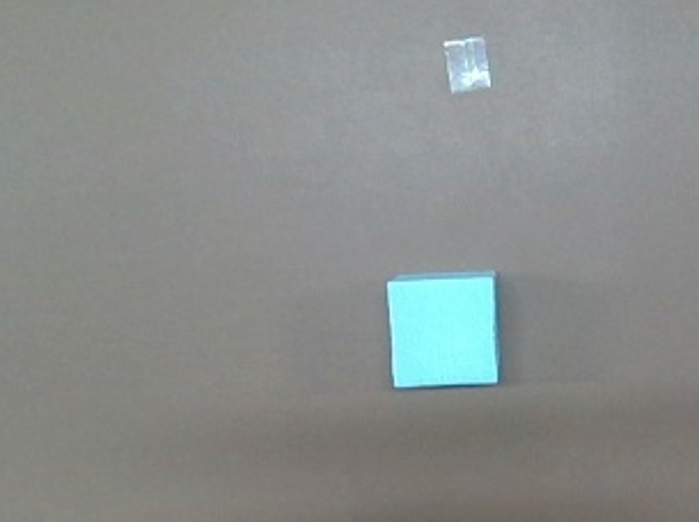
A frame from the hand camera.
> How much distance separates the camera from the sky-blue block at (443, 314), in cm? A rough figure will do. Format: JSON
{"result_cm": 49}
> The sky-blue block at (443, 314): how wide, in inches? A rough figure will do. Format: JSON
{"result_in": 2}
